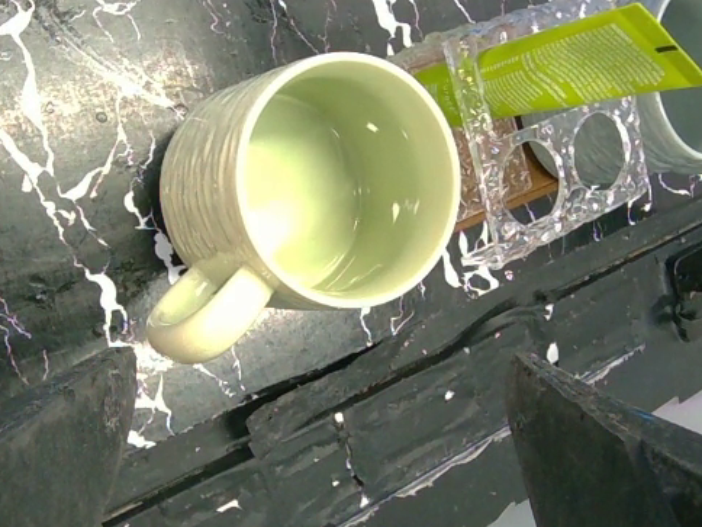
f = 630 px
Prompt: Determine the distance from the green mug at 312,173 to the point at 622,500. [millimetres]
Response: around 226 mm

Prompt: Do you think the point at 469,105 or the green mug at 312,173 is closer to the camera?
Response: the point at 469,105

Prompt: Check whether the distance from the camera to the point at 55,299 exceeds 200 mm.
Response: yes

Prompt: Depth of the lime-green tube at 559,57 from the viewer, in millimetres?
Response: around 225 mm

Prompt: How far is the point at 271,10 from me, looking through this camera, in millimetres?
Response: around 327 mm

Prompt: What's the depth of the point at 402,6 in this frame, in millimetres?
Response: around 366 mm

